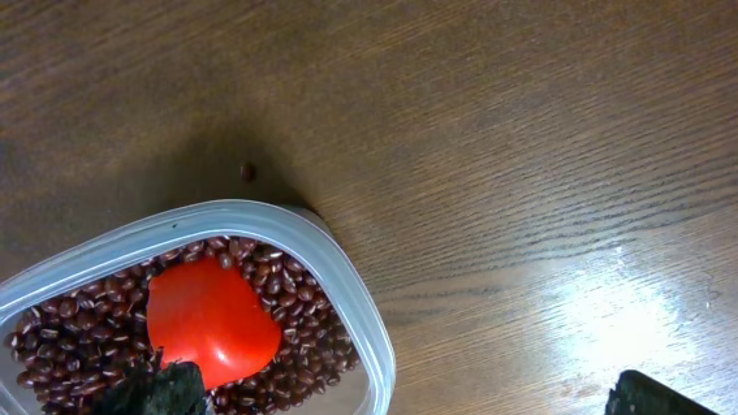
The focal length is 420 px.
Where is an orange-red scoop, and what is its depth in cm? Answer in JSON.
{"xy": [212, 329], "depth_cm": 16.9}
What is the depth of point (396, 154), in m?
0.20
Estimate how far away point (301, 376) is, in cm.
19.8
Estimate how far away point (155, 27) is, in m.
0.18
